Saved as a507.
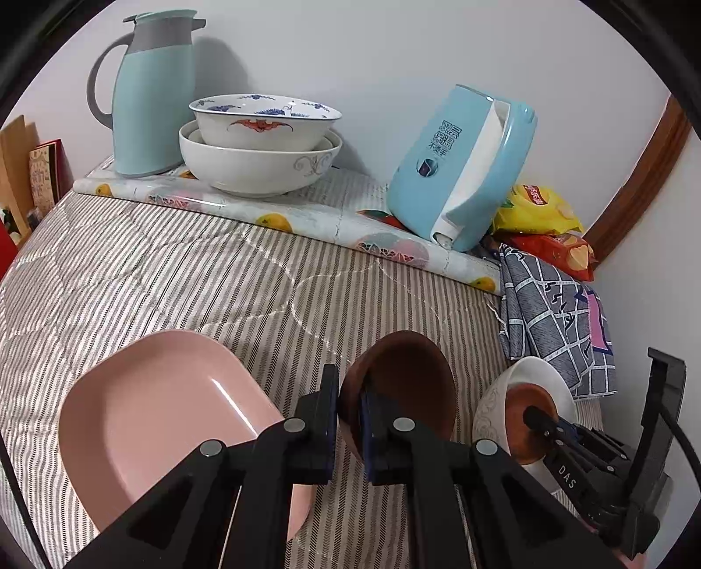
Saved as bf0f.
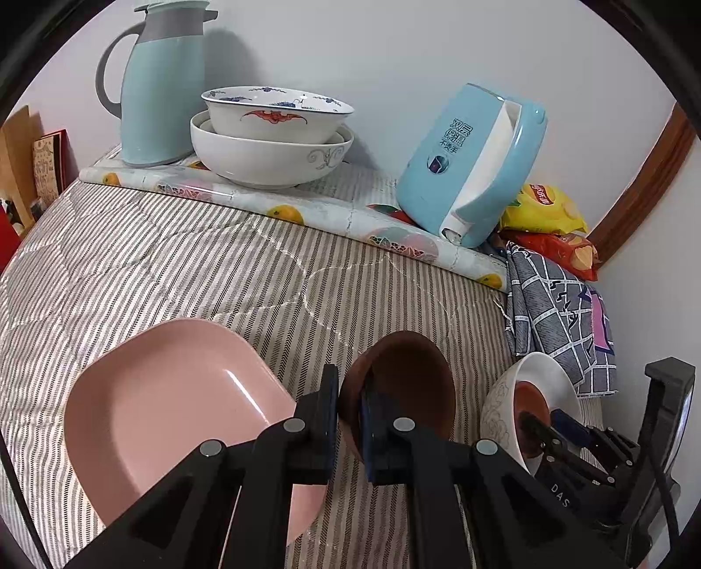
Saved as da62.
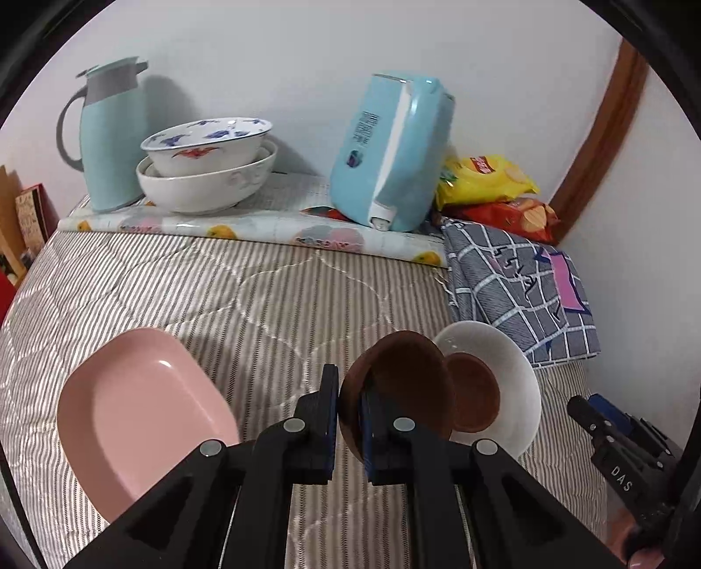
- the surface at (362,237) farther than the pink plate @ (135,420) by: 5.9 inches
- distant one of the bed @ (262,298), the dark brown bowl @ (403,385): the bed
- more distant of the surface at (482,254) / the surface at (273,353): the surface at (482,254)
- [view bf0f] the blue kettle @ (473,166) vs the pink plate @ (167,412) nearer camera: the pink plate
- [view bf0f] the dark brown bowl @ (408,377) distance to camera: 5.2 inches
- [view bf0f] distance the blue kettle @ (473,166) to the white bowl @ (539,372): 8.6 inches
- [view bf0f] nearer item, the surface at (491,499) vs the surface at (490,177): the surface at (491,499)
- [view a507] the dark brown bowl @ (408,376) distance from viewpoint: 5.1 inches
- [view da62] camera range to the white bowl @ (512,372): 8.2 inches
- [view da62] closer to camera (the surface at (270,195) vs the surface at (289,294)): the surface at (289,294)
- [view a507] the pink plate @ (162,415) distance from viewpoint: 5.1 inches
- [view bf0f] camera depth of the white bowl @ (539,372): 7.9 inches
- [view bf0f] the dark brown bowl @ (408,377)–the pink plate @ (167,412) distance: 5.7 inches
